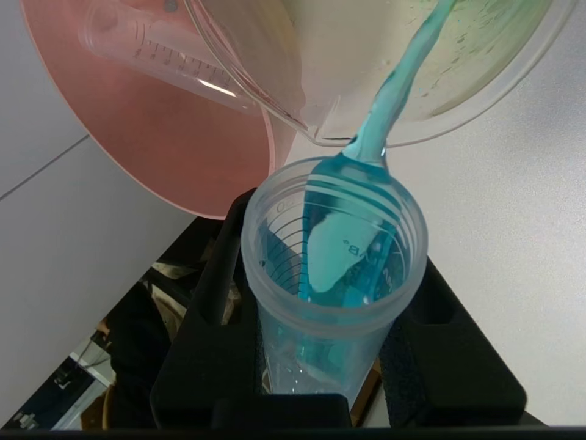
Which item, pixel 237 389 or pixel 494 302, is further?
pixel 494 302

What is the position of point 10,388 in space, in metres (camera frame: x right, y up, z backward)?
(-0.368, -0.220, -0.495)

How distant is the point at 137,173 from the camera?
243 millimetres

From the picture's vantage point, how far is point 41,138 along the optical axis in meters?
0.323

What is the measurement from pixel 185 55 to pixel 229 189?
0.077m

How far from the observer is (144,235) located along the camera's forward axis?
614 mm

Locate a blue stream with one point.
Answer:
(390, 104)

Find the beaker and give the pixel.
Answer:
(478, 73)

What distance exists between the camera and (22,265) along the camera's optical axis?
39.3 cm

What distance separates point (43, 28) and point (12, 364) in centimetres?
44.8

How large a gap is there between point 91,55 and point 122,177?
0.888 feet

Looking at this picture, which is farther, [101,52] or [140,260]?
[140,260]

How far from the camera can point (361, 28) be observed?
0.651 feet

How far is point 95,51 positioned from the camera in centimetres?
21.7

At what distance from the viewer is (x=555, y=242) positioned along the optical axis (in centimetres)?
22.0

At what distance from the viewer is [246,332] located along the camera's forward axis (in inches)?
3.00

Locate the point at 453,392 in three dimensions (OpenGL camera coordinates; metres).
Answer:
(0.027, -0.028, -0.066)

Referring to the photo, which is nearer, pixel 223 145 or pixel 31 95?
pixel 223 145

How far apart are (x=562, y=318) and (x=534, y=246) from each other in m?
0.064
